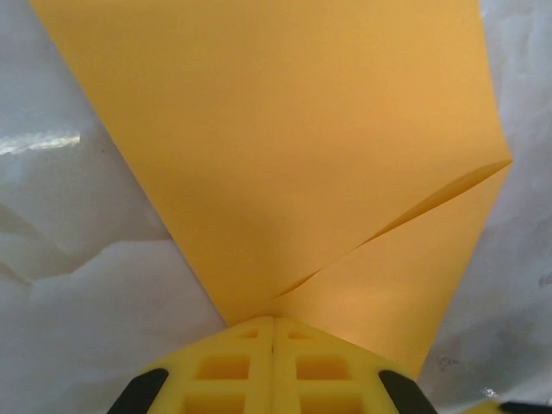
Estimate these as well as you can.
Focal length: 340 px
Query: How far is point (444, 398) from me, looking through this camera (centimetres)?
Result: 12.8 cm
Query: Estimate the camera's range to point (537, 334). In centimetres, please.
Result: 13.6 cm
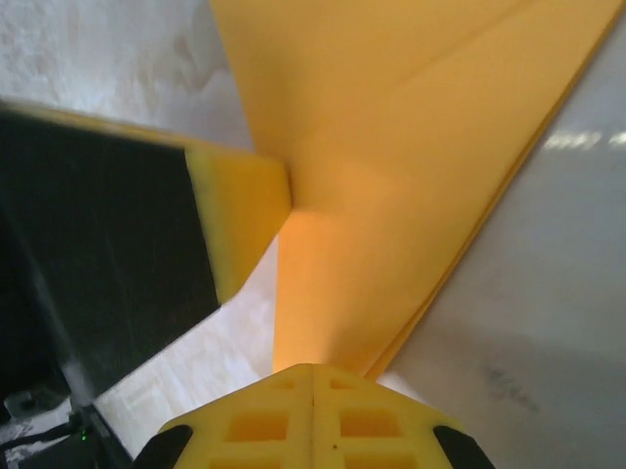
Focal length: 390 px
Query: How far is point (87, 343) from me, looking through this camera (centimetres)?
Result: 6.5 cm
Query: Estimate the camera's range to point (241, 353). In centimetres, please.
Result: 14.8 cm
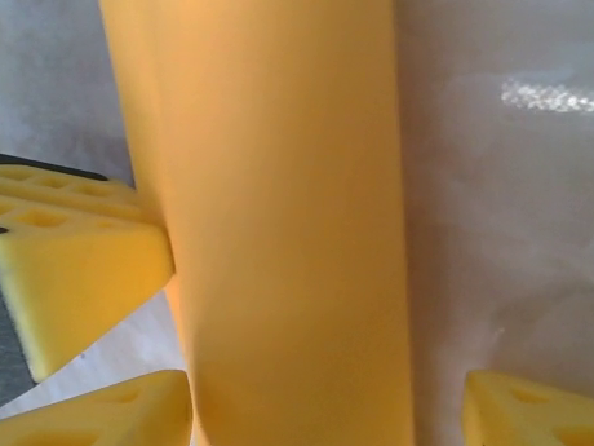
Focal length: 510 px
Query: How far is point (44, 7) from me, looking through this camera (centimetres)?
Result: 18.7 cm
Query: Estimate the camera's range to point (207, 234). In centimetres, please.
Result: 9.4 cm
